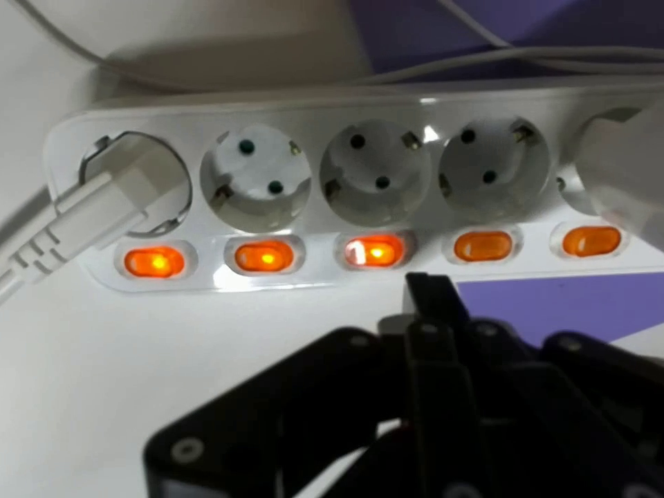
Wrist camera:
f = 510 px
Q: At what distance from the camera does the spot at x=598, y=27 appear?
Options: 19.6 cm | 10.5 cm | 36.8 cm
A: 19.6 cm
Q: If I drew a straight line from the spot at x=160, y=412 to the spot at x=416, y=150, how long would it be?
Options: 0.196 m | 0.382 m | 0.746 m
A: 0.196 m
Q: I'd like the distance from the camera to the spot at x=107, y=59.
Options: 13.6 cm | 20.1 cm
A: 20.1 cm
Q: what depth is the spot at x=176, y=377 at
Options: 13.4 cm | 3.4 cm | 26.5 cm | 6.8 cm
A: 26.5 cm
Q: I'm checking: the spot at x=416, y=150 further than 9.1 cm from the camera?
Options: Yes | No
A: Yes
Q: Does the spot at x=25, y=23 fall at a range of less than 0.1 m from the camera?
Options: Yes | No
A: No
